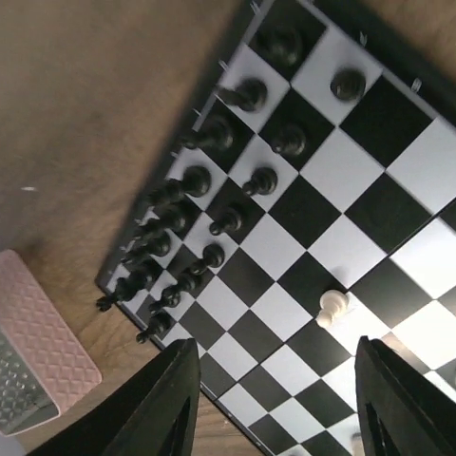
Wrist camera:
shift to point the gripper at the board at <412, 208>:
2.6 inches to the right, 0.2 inches up
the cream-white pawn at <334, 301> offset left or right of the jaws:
1.3 inches to the right
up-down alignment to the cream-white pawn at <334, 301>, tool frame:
2.2 inches down
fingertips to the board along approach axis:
3.8 inches
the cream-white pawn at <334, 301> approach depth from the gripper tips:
4.0 inches
